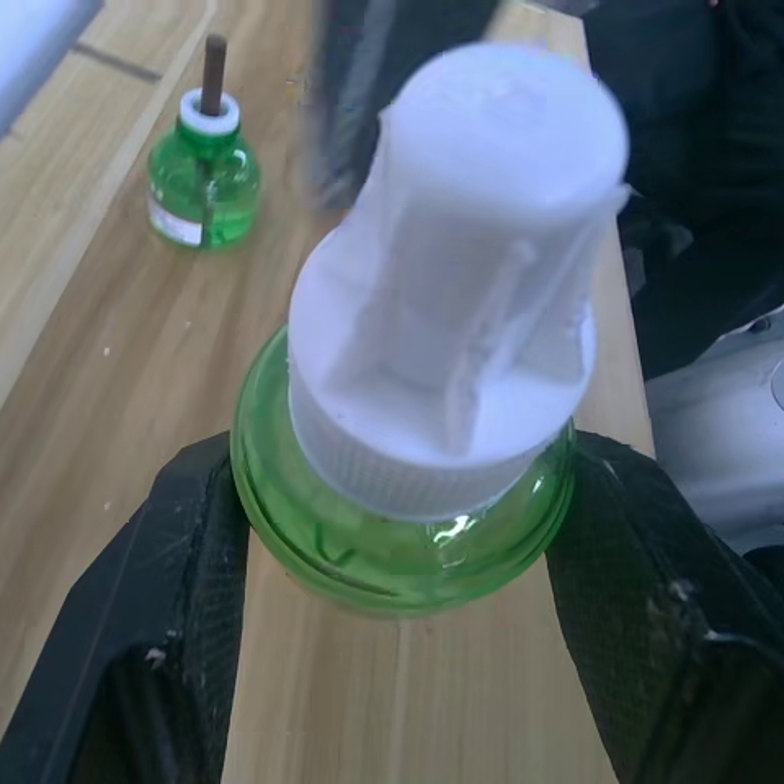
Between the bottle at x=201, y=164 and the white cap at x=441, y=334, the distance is one hundred ninety-seven millimetres.
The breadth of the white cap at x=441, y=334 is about twenty-six millimetres.
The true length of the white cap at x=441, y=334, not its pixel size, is forty-seven millimetres.
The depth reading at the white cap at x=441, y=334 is fifty-five millimetres.
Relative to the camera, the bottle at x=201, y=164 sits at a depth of two hundred twenty-eight millimetres.
